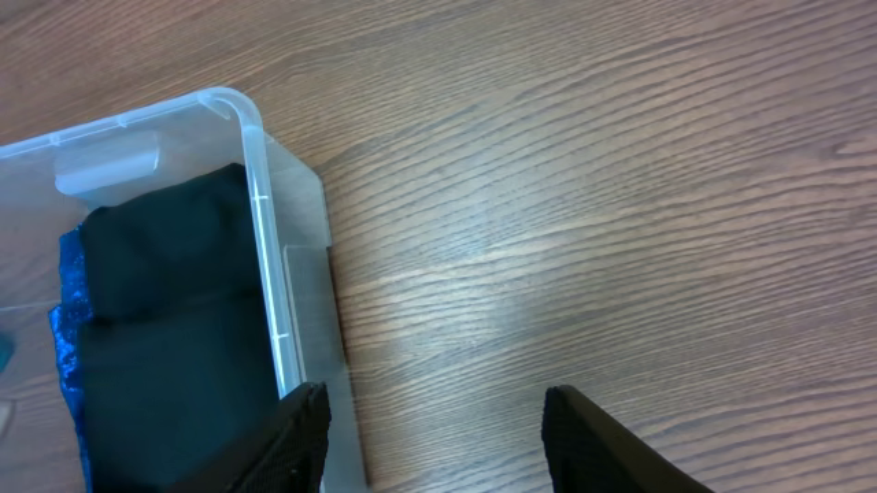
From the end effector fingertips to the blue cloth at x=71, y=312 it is 400 mm.
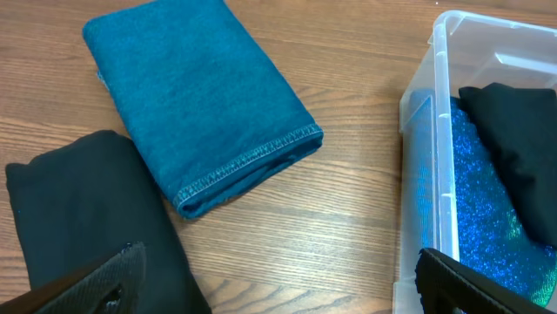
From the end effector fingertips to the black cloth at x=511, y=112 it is 385 mm.
